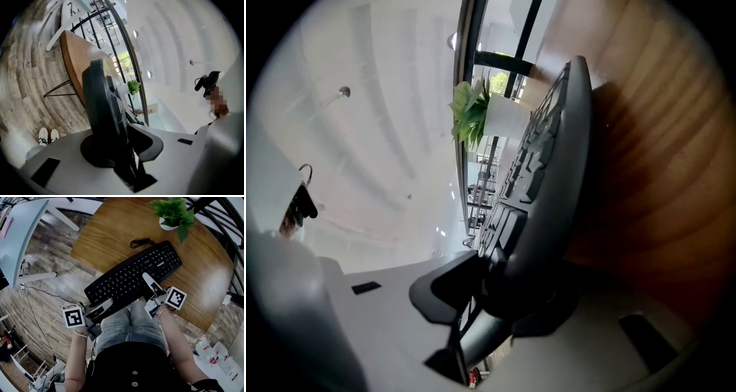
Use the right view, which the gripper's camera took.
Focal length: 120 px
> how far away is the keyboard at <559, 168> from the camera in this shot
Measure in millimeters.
~56 millimeters
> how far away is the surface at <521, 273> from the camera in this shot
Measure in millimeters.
~57 millimeters
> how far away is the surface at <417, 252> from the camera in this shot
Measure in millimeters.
~3339 millimeters
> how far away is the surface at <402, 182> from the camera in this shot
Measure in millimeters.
~3014 millimeters
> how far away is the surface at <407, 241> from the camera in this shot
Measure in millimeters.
~3090 millimeters
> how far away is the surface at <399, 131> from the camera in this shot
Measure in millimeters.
~2419 millimeters
